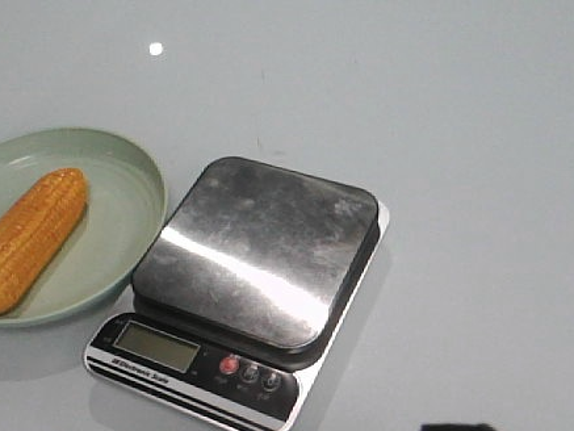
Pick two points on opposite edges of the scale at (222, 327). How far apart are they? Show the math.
True span ~ 14.0 cm
Opposite edges: (151, 246), (335, 331)
Span in the image = sqrt((335 - 151)**2 + (331 - 246)**2) = 203 px
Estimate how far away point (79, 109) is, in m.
0.609
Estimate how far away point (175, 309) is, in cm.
41.6
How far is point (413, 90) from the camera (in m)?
0.580
